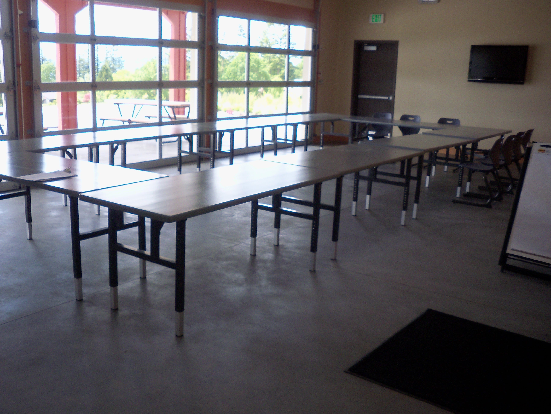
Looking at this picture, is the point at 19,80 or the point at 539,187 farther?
the point at 19,80

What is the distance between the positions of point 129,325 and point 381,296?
1571 mm

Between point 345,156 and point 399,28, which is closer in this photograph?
point 345,156

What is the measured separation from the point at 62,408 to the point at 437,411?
1570 mm

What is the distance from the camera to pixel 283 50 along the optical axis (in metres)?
9.59

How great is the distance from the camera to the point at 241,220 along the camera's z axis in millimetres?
5035

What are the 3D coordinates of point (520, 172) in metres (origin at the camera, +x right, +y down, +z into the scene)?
(2.01, -0.28, 4.32)

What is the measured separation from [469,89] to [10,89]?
7446 mm

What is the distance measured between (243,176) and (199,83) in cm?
492

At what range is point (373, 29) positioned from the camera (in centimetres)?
1039

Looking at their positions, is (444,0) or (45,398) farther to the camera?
(444,0)

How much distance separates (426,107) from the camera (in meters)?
10.0

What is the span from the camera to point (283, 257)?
4.05 meters

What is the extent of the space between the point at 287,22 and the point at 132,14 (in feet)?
11.5

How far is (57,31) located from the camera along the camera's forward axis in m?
6.03

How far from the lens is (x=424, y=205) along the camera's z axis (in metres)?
5.93

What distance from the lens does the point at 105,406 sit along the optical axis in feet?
7.13

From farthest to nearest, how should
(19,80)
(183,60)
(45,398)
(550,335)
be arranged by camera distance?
1. (183,60)
2. (19,80)
3. (550,335)
4. (45,398)

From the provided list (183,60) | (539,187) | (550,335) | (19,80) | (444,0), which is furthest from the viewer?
(444,0)

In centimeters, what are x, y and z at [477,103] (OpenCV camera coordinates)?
(361, -185, 942)

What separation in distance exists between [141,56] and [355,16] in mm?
5140

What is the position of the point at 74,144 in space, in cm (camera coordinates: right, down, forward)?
(-178, -55, 464)

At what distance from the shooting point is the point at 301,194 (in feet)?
20.5
